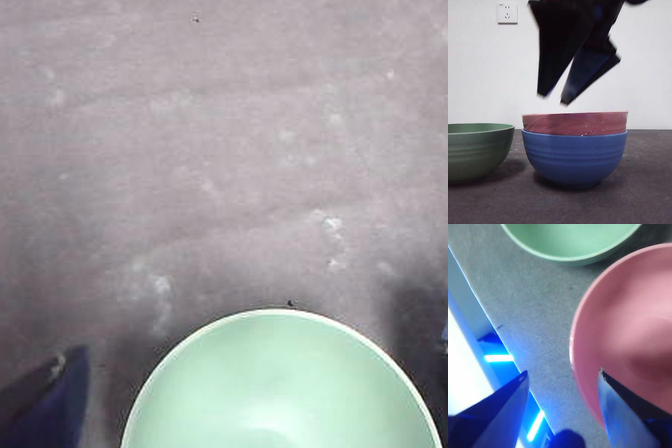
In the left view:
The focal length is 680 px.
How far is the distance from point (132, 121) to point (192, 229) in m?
0.10

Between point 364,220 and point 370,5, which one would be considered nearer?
point 364,220

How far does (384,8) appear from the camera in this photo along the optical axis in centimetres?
58.6

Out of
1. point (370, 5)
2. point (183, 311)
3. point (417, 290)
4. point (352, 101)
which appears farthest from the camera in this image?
point (370, 5)

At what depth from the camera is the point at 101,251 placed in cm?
43.1

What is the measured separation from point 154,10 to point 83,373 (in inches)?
18.54

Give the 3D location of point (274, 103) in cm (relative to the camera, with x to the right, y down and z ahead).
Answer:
(3.8, -9.2, 51.4)

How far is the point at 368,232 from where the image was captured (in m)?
0.47

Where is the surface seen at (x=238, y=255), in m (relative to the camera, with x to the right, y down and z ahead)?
(0.009, 0.020, 0.444)

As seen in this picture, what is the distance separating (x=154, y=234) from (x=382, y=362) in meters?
0.17

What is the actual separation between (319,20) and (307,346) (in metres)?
0.31

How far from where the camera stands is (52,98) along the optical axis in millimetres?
487

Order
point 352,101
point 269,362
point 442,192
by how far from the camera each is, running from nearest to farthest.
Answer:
point 269,362 → point 442,192 → point 352,101

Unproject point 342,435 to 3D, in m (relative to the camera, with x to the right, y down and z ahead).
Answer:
(0.065, 0.117, 0.374)

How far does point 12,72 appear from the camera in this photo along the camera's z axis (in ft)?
1.62

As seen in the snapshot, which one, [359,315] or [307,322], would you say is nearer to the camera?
[307,322]

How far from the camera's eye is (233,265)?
0.44 metres

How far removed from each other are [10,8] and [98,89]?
99mm

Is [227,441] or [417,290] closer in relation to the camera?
[227,441]

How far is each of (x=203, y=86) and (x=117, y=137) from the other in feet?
0.26

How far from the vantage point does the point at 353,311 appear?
0.43 meters

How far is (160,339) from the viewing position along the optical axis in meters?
0.41

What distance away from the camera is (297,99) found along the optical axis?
0.52m
